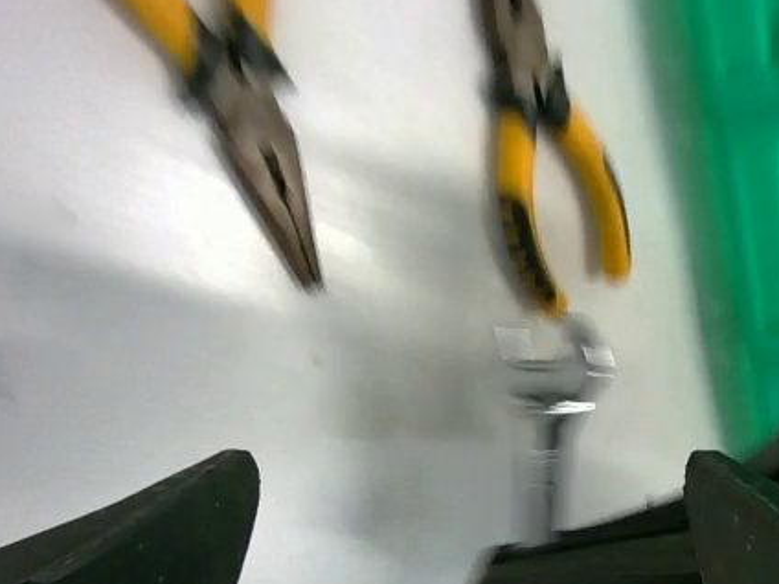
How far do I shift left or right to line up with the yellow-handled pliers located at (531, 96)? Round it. Probably 2 centimeters right.
